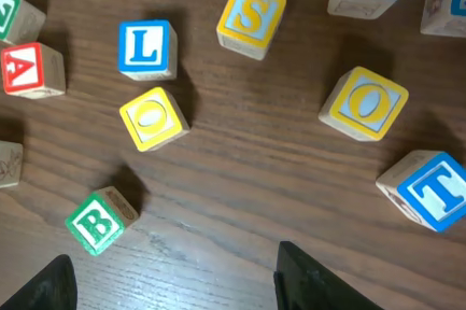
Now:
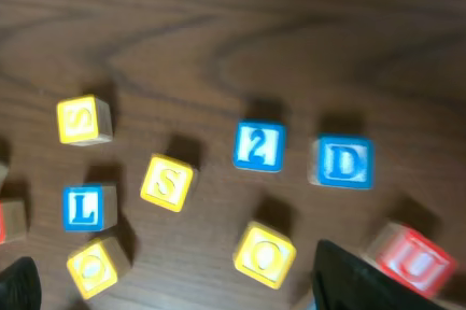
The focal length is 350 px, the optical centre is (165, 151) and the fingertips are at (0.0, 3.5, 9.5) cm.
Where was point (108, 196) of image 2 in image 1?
[172, 38]
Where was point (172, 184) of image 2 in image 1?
[258, 16]
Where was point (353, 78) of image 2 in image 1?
out of view
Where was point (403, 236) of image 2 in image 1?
out of view
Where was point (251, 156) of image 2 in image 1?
out of view
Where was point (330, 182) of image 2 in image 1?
[464, 13]
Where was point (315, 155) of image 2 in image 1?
out of view
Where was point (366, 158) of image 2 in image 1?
out of view
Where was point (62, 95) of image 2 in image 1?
out of view
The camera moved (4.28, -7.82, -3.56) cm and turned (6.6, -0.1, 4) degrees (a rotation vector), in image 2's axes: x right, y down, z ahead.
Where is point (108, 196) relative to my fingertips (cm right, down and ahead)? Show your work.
Match in image 1: (172, 38)
Lens distortion: small
Without the rotation = (172, 38) rotated by (-6.6, 0.1, -4) degrees = (166, 81)
Disparity in y = 81 − 196 = -115 px
Pixels from centre = 81 − 151 = -70 px
Depth = (focal length × move down − pixels from centre × move ahead) ÷ disparity = (350 × (-7.82) − (-70) × (-3.56)) ÷ (-115) = (-2737 − 249.2) ÷ (-115) = -2986.2 ÷ (-115) = 26.0 cm
Right of the camera = (x − centre x) × depth ÷ focal length = (108 − 165) × 26.0 ÷ 350 = -4.2 cm
Down from the camera = (y − centre y) × depth ÷ focal length = (196 − 151) × 26.0 ÷ 350 = 3.3 cm
From the fingertips = (right, down, depth) − fingertips = (-4.2, 3.3, 26.0) − (0.0, 3.5, 9.5) = (-4.2, -0.2, 16.5) cm
Would the fingertips close on that exact spot? no
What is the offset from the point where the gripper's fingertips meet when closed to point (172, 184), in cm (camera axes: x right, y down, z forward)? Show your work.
Match in image 1: (258, 16)
Lens distortion: small
Without the rotation = (258, 16) rotated by (-6.6, 0.1, -4) degrees = (247, 55)
Disparity in y = 55 − 184 = -129 px
Pixels from centre = 55 − 151 = -96 px
Depth = (focal length × move down − pixels from centre × move ahead) ÷ disparity = (350 × (-7.82) − (-96) × (-3.56)) ÷ (-129) = (-2737 − 341.76) ÷ (-129) = -3078.76 ÷ (-129) = 23.9 cm
Right of the camera = (x − centre x) × depth ÷ focal length = (172 − 165) × 23.9 ÷ 350 = 0.5 cm
Down from the camera = (y − centre y) × depth ÷ focal length = (184 − 151) × 23.9 ÷ 350 = 2.3 cm
From the fingertips = (right, down, depth) − fingertips = (0.5, 2.3, 23.9) − (0.0, 3.5, 9.5) = (0.5, -1.2, 14.4) cm
Would the fingertips close on that exact spot? no
